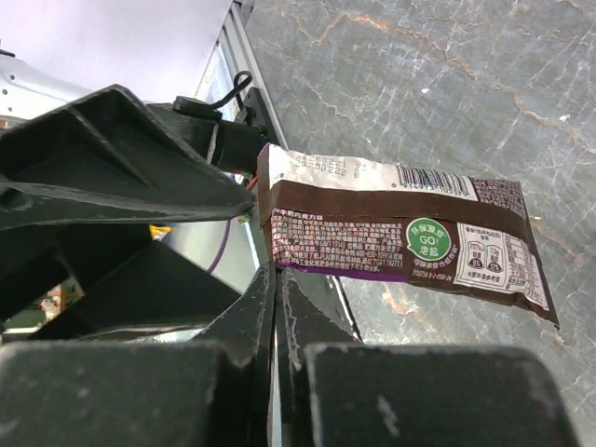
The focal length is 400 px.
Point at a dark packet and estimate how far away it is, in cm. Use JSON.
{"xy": [371, 221], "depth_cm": 14.9}
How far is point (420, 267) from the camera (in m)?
0.143
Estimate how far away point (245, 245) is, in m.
0.539
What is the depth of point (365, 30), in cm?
36.9
